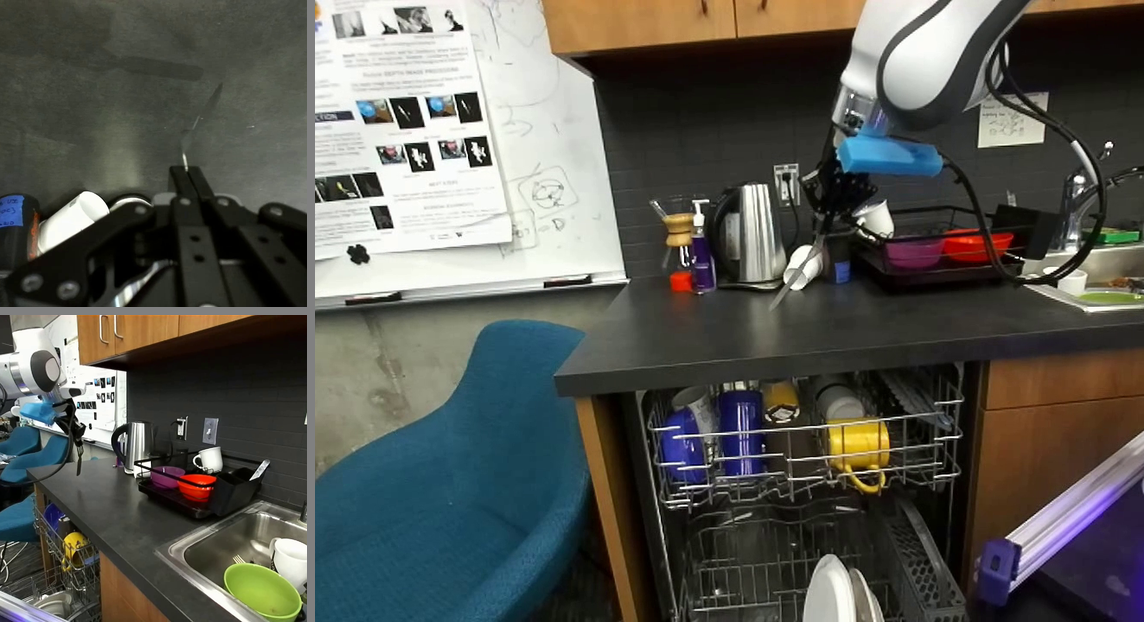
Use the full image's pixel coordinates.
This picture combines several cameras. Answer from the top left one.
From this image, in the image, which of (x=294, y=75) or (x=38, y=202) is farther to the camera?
(x=38, y=202)

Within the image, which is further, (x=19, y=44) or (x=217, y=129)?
(x=217, y=129)

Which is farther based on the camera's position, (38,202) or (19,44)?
(38,202)

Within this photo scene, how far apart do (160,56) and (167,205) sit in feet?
0.691

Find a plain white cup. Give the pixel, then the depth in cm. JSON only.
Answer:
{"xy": [71, 219], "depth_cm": 42.1}

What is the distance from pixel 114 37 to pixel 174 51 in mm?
61

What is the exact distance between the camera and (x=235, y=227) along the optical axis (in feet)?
0.351

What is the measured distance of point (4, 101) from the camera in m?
0.308

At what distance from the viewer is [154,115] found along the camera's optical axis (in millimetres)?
365

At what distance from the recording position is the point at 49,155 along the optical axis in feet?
1.245

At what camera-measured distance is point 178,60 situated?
0.316 meters

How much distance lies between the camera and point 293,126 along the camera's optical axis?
0.434 metres

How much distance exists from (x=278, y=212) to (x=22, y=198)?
1.265 feet

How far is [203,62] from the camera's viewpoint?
32.4cm

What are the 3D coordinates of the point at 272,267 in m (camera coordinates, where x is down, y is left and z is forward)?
(0.031, -0.032, 0.086)

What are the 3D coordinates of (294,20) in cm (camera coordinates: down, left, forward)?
(-12.7, -13.3, 30.9)

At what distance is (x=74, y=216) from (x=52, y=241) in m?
0.049

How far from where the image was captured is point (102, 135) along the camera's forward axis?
1.223 feet
